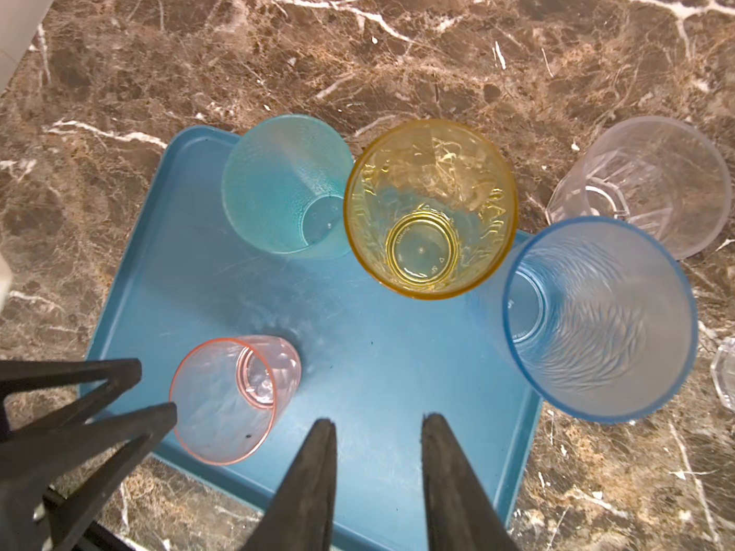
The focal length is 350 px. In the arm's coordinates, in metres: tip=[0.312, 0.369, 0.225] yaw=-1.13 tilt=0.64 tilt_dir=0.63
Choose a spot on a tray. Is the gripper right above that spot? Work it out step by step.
Tray: at (395, 356)
Where the gripper would land: (411, 341)
Offset right in the image ≈ -0.013 m
Offset up in the image ≈ -0.013 m
Image right, in the arm's axes = (cos(yaw), sin(yaw)) = (cos(-1.13), sin(-1.13)) = (0.427, -0.904)
Image up, in the arm's axes = (-sin(yaw), cos(yaw)) = (0.904, 0.427)
Move = offset right * image right + offset up * image up = -0.013 * (0.427, -0.904) + (-0.013) * (0.904, 0.427) = (-0.017, 0.006) m
Target = tip + move = (0.312, 0.369) + (-0.017, 0.006) = (0.295, 0.375) m
Distance to move = sqrt((-0.017)^2 + 0.006^2) = 0.018 m
Lined up (within 0.02 m)? 0.018 < 0.02, so yes
